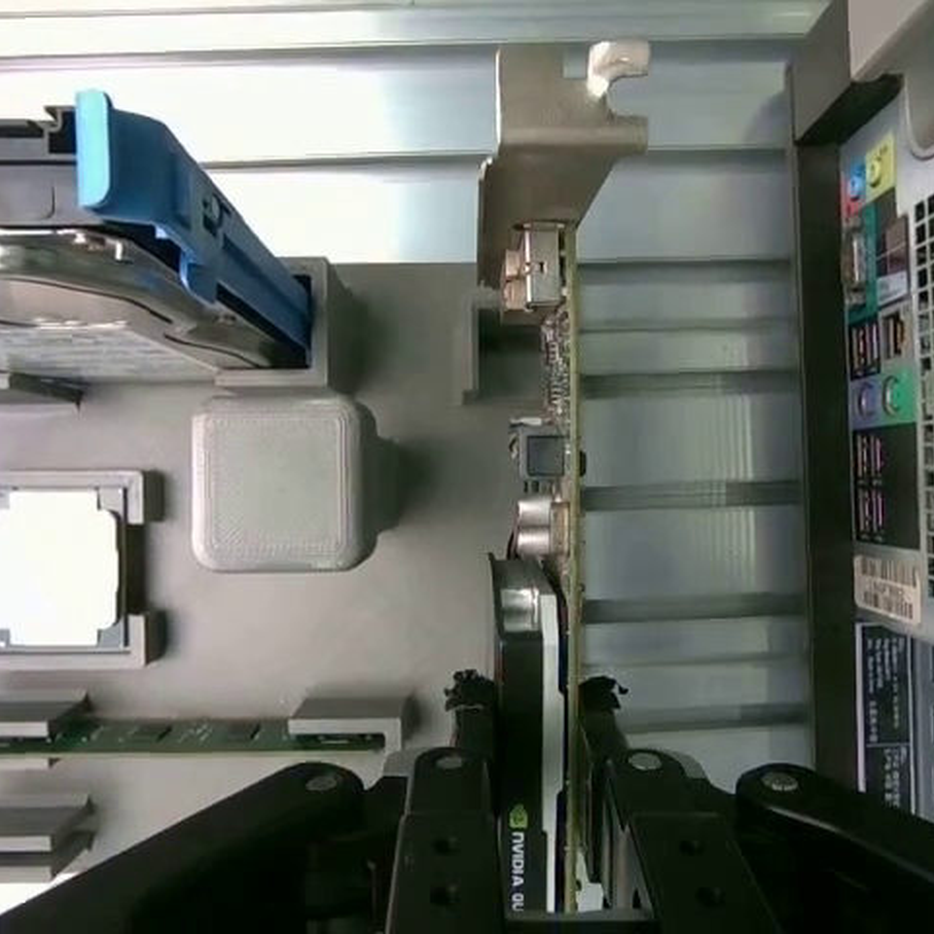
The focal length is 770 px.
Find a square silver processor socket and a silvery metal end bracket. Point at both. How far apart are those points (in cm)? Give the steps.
Square silver processor socket: at (61, 530), depth ≈ 24.8 cm
Silvery metal end bracket: at (559, 131), depth ≈ 11.5 cm
Offset across the image ≈ 16.6 cm
Depth offset = 24.8 − 11.5 = 13.3 cm
Distance = √(offset across the image² + depth offset²) = √(16.6² + 13.3²) = 21.3 cm
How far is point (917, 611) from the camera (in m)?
0.219
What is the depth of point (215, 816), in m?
0.091
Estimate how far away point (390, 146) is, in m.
0.270
